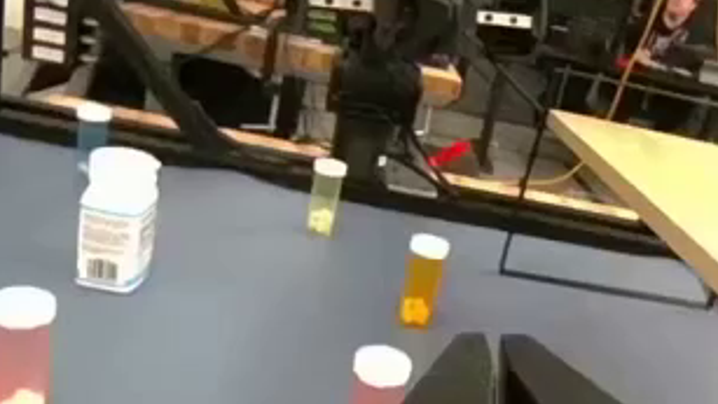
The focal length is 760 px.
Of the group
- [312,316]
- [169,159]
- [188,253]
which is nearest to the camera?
[312,316]

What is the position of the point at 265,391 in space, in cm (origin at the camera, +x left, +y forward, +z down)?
(5.1, 42.5, 10.5)

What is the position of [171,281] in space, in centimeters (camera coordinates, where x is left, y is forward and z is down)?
(12.6, 53.3, 5.5)

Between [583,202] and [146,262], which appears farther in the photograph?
[583,202]

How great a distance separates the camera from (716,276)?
306mm

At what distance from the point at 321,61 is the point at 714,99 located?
10.611 feet

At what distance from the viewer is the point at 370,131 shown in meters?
0.763

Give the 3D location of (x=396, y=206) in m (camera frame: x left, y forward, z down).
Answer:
(-0.039, 0.770, 0.005)

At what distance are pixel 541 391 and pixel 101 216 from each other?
1.445 feet

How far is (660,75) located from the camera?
413.1 cm

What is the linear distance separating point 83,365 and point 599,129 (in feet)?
1.280

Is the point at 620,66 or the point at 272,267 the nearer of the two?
the point at 272,267

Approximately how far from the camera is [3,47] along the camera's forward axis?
76.3cm

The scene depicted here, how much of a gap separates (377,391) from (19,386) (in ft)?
0.526

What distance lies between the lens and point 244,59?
5.942 feet

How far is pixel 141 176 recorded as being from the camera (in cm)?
50.6

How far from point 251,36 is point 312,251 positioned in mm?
1251

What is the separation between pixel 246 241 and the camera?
62.5cm

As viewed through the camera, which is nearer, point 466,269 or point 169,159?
point 466,269

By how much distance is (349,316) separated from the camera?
528mm

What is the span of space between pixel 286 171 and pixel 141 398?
15.62 inches

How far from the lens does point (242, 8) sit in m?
1.970

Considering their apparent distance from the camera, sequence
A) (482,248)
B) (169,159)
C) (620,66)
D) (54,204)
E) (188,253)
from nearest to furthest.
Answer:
(188,253) < (54,204) < (482,248) < (169,159) < (620,66)
